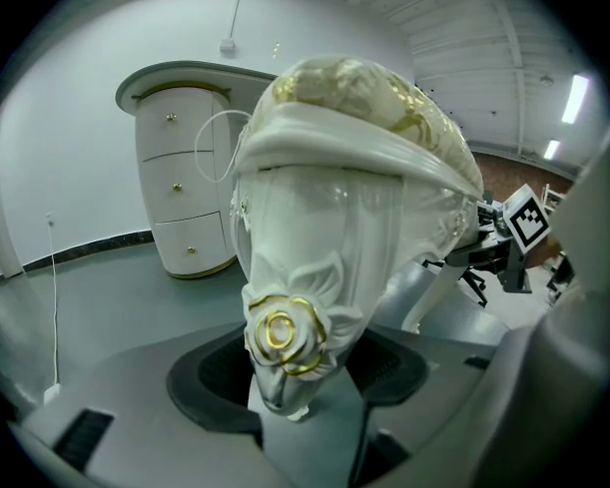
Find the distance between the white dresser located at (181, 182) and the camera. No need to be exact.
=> Approx. 38 centimeters
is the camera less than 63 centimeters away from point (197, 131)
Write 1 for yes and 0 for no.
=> 1
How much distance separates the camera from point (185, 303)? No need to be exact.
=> Approx. 44 centimeters
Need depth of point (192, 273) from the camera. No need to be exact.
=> Approx. 52 centimeters
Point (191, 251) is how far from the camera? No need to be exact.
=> Approx. 49 centimeters
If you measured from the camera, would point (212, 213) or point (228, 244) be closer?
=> Point (212, 213)
